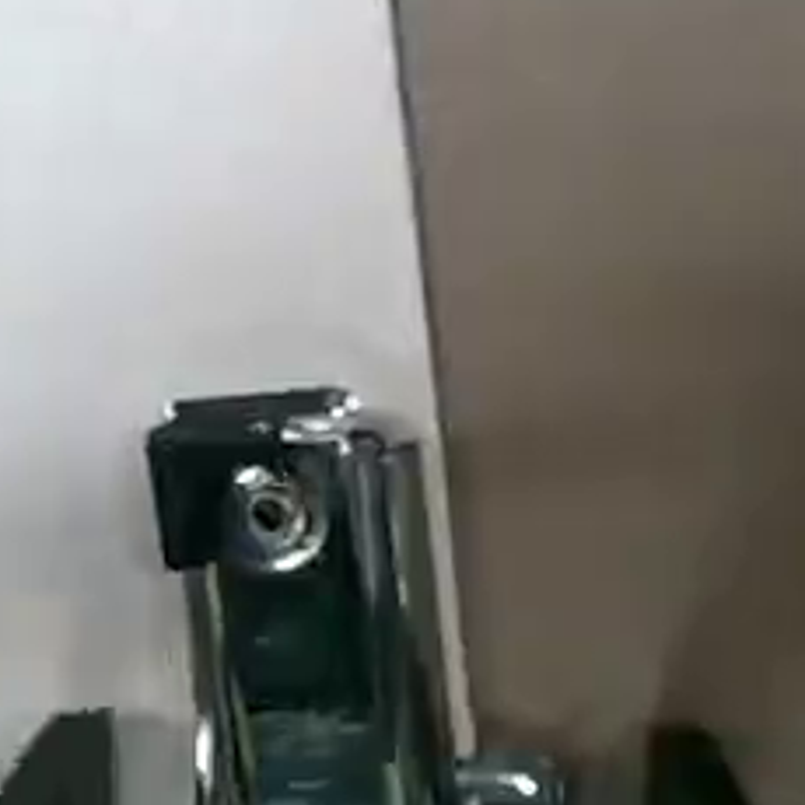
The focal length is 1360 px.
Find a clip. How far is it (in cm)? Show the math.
Pixel: (330, 768)
Edge pixels: (194, 795), (527, 752)
Apparent span = √((527 − 194)² + (795 − 752)²) = 336 px
Physical span ≈ 3.6 cm
Depth = focal length × physical span ÷ apparent span = 1360 × 3.6 ÷ 336 = 14.6 cm
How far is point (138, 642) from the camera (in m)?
0.154
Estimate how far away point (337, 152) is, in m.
0.143
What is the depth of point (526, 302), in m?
0.144
